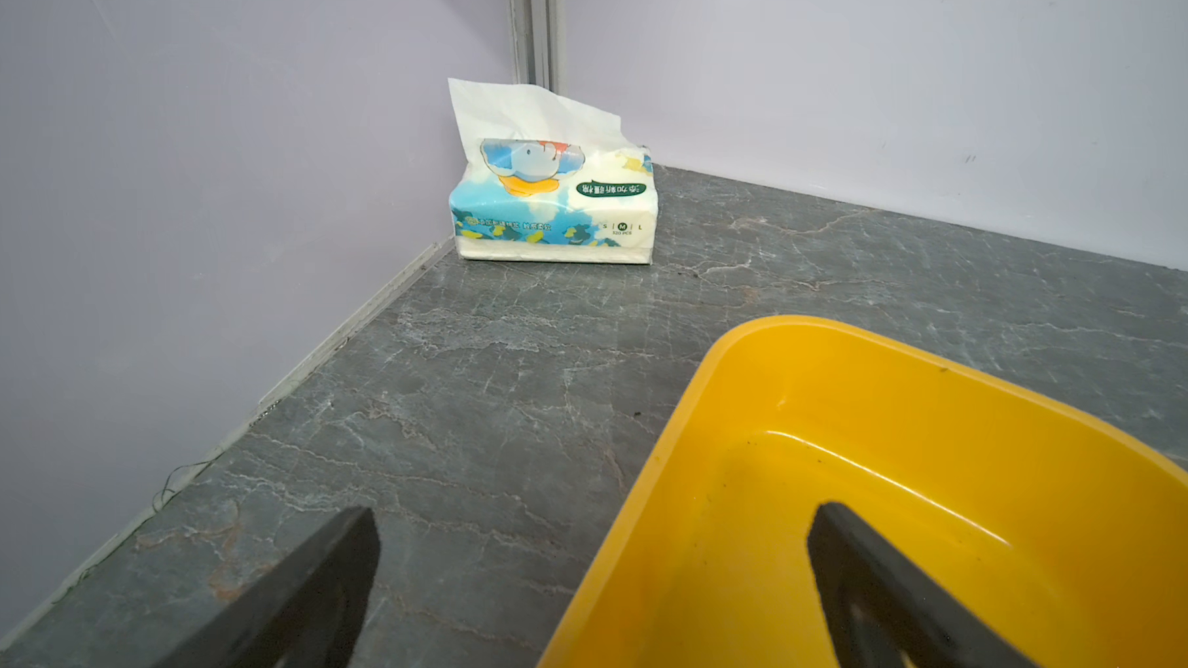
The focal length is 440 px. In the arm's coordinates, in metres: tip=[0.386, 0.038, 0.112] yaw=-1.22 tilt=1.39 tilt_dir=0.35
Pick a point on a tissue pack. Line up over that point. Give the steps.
Tissue pack: pixel (552, 197)
Spot straight below the gripper: (579, 599)
Gap right in the image ≈ -0.016 m
Gap up in the image ≈ 0.219 m
Image right, in the arm's axes = (cos(yaw), sin(yaw)) = (cos(-1.22), sin(-1.22)) = (0.344, -0.939)
Image up, in the arm's axes = (-sin(yaw), cos(yaw)) = (0.939, 0.344)
Move = gap right × image right + gap up × image up = -0.016 × (0.344, -0.939) + 0.219 × (0.939, 0.344) = (0.200, 0.090) m
Goal = tip + move = (0.386, 0.038) + (0.200, 0.090) = (0.586, 0.128) m
Length of the move = √(0.200² + 0.090²) = 0.219 m
Lined up before the move (within 0.02 m)? 0.219 ≥ 0.02, so no
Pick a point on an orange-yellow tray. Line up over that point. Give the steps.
Orange-yellow tray: pixel (1037, 510)
Spot straight below the gripper: (579, 599)
Gap right in the image ≈ 0.173 m
Gap up in the image ≈ 0.037 m
Image right, in the arm's axes = (cos(yaw), sin(yaw)) = (cos(-1.22), sin(-1.22)) = (0.344, -0.939)
Image up, in the arm's axes = (-sin(yaw), cos(yaw)) = (0.939, 0.344)
Move = gap right × image right + gap up × image up = 0.173 × (0.344, -0.939) + 0.037 × (0.939, 0.344) = (0.094, -0.150) m
Goal = tip + move = (0.386, 0.038) + (0.094, -0.150) = (0.480, -0.112) m
Length of the move = √(0.094² + (-0.150)²) = 0.177 m
Lined up before the move (within 0.02 m)? 0.177 ≥ 0.02, so no
